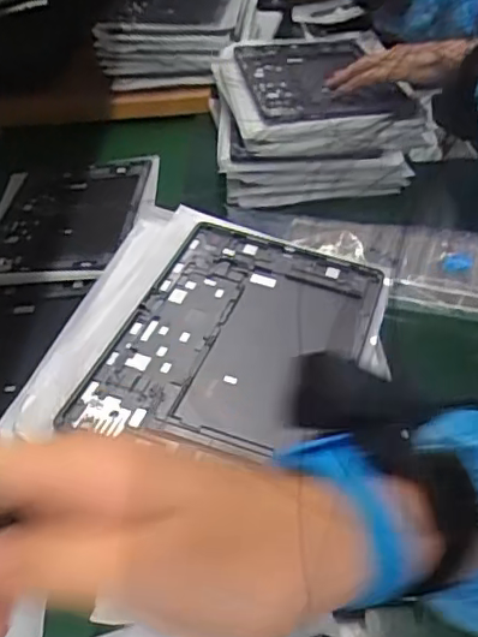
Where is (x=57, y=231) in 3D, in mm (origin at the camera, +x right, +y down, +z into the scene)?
(-194, -92, 718)

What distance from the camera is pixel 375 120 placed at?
2.180 feet

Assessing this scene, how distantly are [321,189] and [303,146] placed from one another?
0.053 m

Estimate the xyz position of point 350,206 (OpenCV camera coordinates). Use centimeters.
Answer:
(11.6, -11.7, 71.1)

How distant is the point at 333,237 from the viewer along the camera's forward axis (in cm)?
65.5

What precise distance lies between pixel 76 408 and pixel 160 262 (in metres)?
0.156

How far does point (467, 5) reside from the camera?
2.825ft

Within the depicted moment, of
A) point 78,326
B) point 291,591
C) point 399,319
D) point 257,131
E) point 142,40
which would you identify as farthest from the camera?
point 142,40

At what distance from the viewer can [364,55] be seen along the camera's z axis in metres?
0.692

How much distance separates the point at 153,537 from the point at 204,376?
27.0 cm

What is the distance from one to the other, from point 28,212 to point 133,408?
398mm

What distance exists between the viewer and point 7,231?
0.733 m

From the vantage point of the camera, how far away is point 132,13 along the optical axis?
77.6cm

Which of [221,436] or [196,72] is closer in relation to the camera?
[221,436]

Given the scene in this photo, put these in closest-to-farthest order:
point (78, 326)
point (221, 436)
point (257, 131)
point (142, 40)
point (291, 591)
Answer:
point (291, 591) < point (221, 436) < point (78, 326) < point (257, 131) < point (142, 40)

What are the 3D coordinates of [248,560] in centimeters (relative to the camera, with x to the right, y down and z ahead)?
(0.3, 7.3, 20.1)

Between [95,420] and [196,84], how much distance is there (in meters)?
0.501

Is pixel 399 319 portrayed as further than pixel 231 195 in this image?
No

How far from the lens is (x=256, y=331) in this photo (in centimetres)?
49.9

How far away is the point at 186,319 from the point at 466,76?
0.388 metres

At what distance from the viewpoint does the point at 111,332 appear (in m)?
0.483

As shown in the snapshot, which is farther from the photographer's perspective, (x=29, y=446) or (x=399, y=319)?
(x=399, y=319)

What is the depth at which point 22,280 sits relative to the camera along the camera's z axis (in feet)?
2.183
